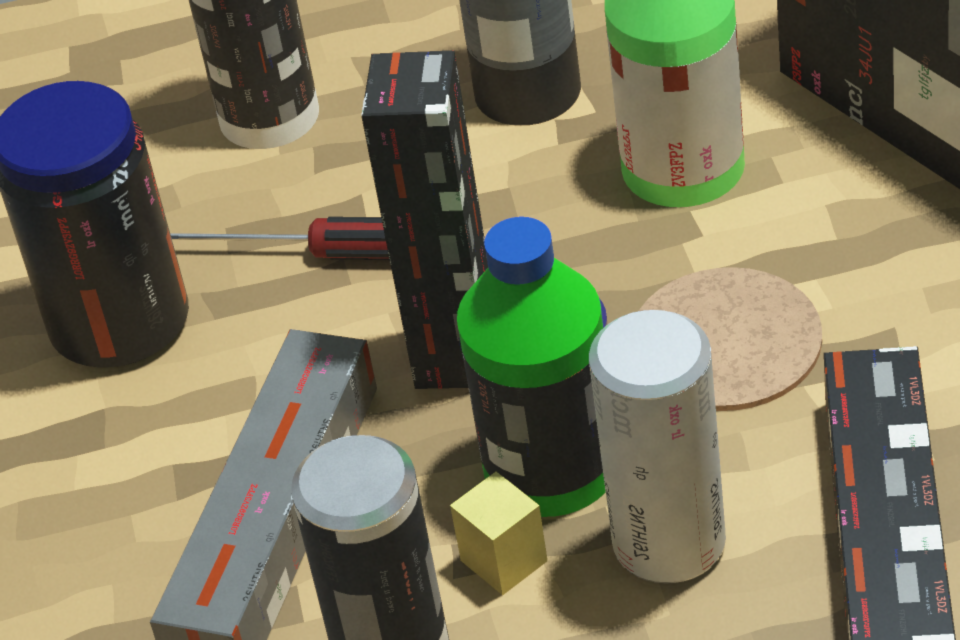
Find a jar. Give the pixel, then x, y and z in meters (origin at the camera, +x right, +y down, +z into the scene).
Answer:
[90, 224], at (-0.189, -0.046, 1.307)

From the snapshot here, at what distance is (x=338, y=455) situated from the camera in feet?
3.743

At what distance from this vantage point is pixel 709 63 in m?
1.354

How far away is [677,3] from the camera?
1333 mm

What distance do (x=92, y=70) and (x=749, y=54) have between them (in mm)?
379

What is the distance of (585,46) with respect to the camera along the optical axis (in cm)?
152.0

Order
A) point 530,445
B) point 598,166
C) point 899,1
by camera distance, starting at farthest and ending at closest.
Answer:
point 598,166 → point 899,1 → point 530,445

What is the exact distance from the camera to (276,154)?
1.486m

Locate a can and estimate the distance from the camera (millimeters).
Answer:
[659, 444], 1169 millimeters

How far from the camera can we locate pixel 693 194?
1.412 m

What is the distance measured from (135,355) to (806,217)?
0.355 m

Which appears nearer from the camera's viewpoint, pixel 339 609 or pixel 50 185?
pixel 339 609

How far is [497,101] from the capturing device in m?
1.471

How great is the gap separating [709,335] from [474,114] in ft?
0.732

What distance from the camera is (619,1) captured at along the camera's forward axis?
1.349 m

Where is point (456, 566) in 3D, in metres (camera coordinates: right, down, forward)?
(-0.011, 0.116, 1.265)

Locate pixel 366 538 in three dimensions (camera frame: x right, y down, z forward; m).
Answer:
(-0.047, 0.091, 1.121)

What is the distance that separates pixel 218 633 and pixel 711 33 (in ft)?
1.286

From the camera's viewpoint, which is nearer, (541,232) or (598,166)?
(541,232)
